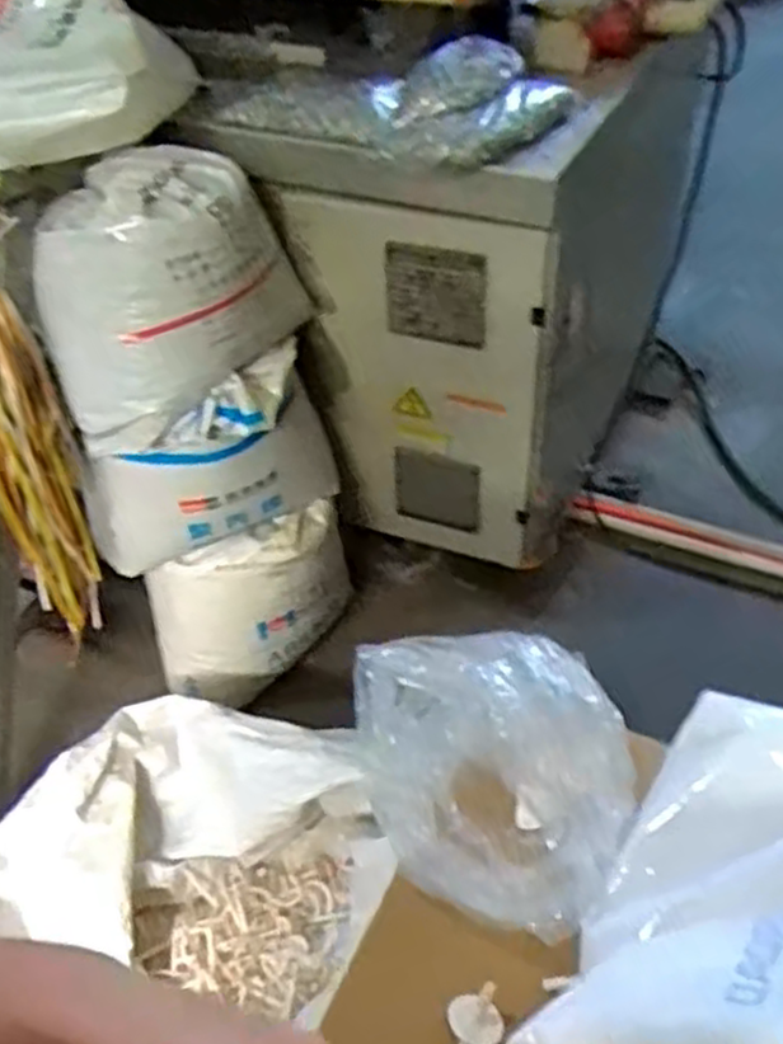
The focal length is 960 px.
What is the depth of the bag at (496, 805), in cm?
66.5
